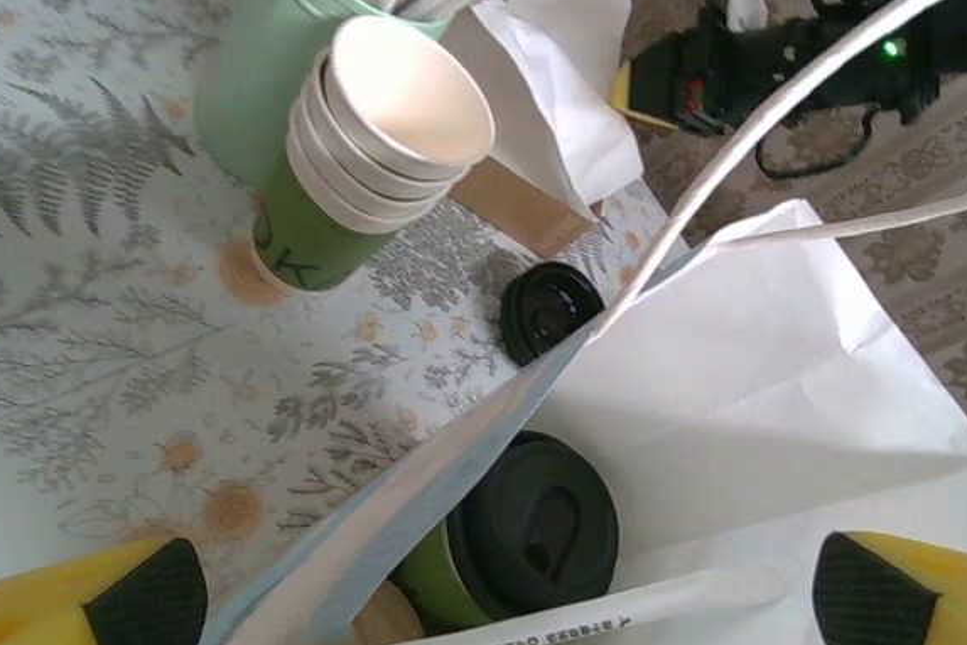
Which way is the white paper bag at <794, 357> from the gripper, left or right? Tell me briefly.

Easy: right.

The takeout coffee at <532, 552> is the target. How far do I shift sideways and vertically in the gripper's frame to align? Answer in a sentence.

The gripper should go 1.3cm to the right and 13.1cm down.

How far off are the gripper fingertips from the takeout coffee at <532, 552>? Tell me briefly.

Around 18.8cm, I'd say.

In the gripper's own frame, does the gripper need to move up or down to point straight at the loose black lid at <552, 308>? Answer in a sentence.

Go down.

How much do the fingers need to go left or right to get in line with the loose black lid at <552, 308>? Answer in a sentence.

It comes to 4.1cm to the right.

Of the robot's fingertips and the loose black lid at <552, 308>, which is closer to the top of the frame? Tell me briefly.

The loose black lid at <552, 308> is nearer the top of the frame than the robot's fingertips.

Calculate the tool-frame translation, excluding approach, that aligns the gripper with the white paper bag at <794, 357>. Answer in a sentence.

You'd move 10.7cm to the right and 4.4cm down.

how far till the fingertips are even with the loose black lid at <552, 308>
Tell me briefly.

The loose black lid at <552, 308>: 39.4cm.

